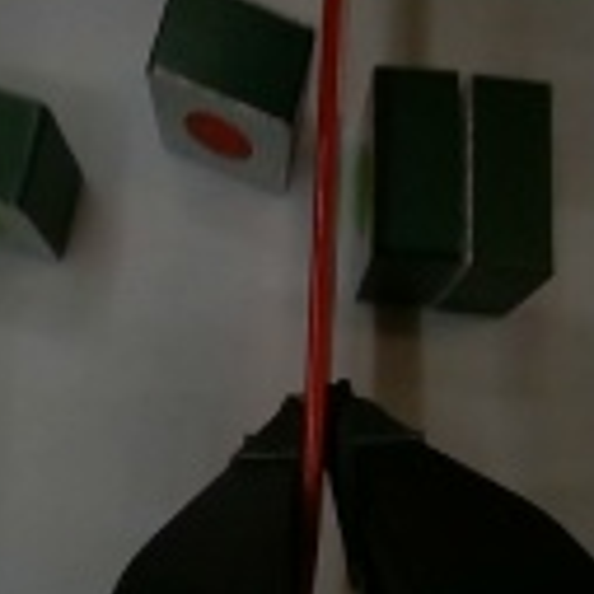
Input: Compute the depth of the spot at (128, 418) in camera coordinates. Measure in cm.
Output: ~20.0 cm
Input: Say how far the spot at (572, 512) is from the spot at (236, 254). Measure in cm.
Output: ~10.8 cm
Input: Depth estimate for the spot at (572, 512), please. Measure in cm.
Output: ~20.2 cm
Input: Let me know the depth of the spot at (236, 254). Measure in cm.
Output: ~20.8 cm
Input: Depth estimate for the spot at (586, 175), please. Measure in cm.
Output: ~21.6 cm
Input: depth from camera for the spot at (114, 30)
Measure in cm.
Output: ~21.7 cm
